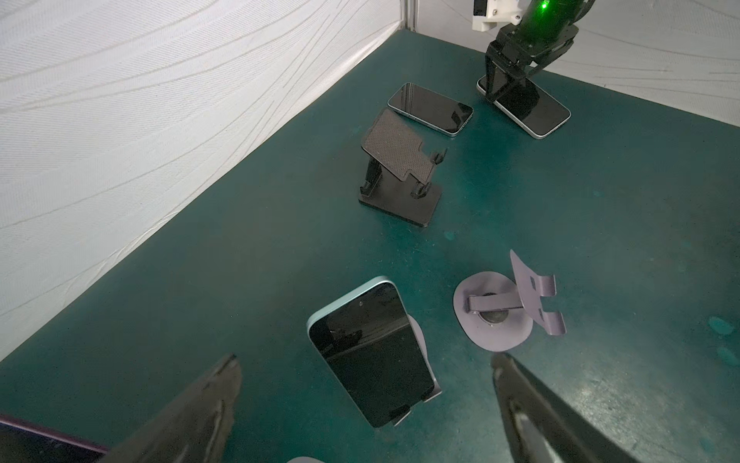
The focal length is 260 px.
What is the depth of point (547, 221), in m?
0.349
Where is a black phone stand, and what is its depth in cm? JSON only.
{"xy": [391, 164], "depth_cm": 30.6}
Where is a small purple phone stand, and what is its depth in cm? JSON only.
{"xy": [497, 306], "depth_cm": 28.3}
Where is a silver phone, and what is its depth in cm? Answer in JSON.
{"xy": [414, 102], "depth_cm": 48.5}
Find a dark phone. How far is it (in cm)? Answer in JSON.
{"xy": [363, 338], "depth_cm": 19.8}
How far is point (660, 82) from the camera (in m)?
0.438
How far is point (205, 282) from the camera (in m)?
0.381
